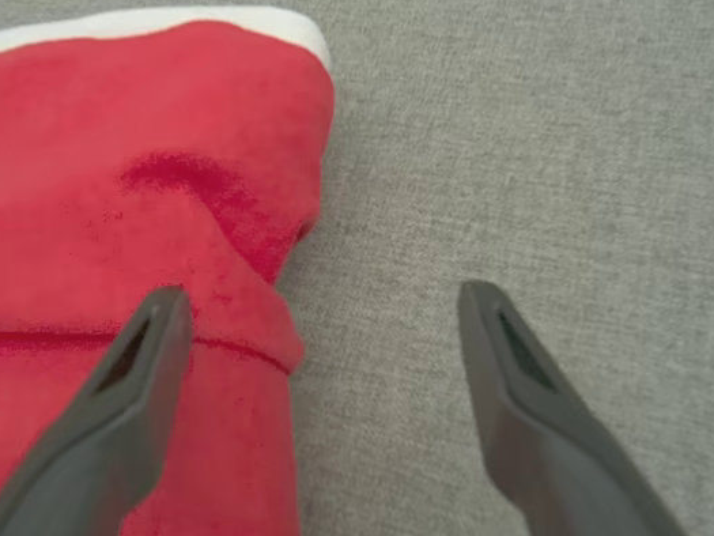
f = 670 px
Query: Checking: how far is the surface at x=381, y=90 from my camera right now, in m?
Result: 0.18 m
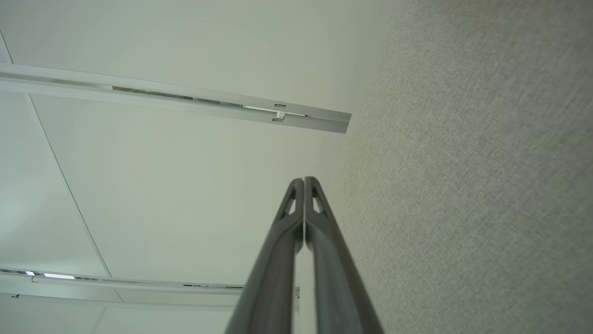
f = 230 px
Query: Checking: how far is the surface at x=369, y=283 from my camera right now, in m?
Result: 0.27 m
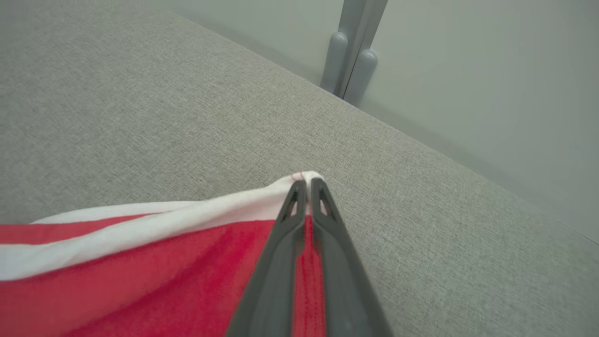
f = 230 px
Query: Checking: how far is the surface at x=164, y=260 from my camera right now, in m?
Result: 0.13 m
